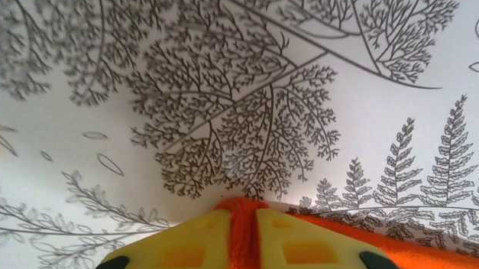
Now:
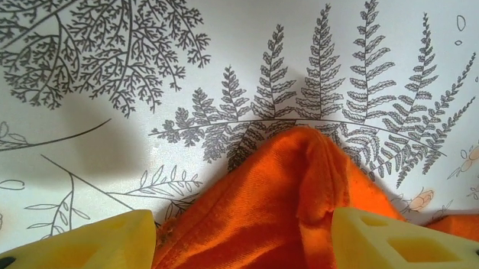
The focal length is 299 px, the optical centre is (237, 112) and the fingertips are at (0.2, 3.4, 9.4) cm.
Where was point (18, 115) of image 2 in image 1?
[166, 204]
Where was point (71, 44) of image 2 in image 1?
[217, 145]
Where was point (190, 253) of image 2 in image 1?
out of view
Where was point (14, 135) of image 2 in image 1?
[160, 220]
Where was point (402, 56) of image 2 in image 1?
out of view
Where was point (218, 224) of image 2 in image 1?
out of view
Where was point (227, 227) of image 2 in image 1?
out of view
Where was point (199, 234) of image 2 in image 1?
out of view
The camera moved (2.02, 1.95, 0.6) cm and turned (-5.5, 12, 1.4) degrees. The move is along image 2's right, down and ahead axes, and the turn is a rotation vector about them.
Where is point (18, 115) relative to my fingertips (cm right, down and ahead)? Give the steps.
Match in image 1: (166, 204)
Lens distortion: small
Without the rotation = (166, 204) rotated by (5.5, -12, -1.4) degrees = (100, 181)
Parallax in x = 100 - 18 = 82 px
Pixels from centre = 100 - 237 = -137 px
Depth = (focal length * move right - pixels from centre * move ahead) / parallax = (299 * 2.02 - (-137) * 0.6) / 82 = (603.98 - (-82.2)) / 82 = 686.18 / 82 = 8.4 cm
Right of the camera = (x - centre x) * depth / focal length = (18 - 237) * 8.4 / 299 = -6.2 cm
Down from the camera = (y - centre y) * depth / focal length = (115 - 112) * 8.4 / 299 = 0.1 cm
Offset = (right, down, depth) - fingertips = (-6.2, 0.1, 8.4) - (0.2, 3.4, 9.4) = (-6.4, -3.3, -1.0) cm
Would closing now pinch that exact spot? no
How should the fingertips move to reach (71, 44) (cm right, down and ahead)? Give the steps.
Match in image 1: (217, 145)
Lens distortion: small
Without the rotation = (217, 145) rotated by (5.5, -12, -1.4) degrees = (153, 118)
Parallax in x = 153 - 71 = 82 px
Pixels from centre = 153 - 237 = -84 px
Depth = (focal length * move right - pixels from centre * move ahead) / parallax = (299 * 2.02 - (-84) * 0.6) / 82 = (603.98 - (-50.4)) / 82 = 654.38 / 82 = 8.0 cm
Right of the camera = (x - centre x) * depth / focal length = (71 - 237) * 8.0 / 299 = -4.4 cm
Down from the camera = (y - centre y) * depth / focal length = (44 - 112) * 8.0 / 299 = -1.8 cm
Offset = (right, down, depth) - fingertips = (-4.4, -1.8, 8.0) - (0.2, 3.4, 9.4) = (-4.6, -5.2, -1.4) cm
Would closing now pinch that exact spot? no
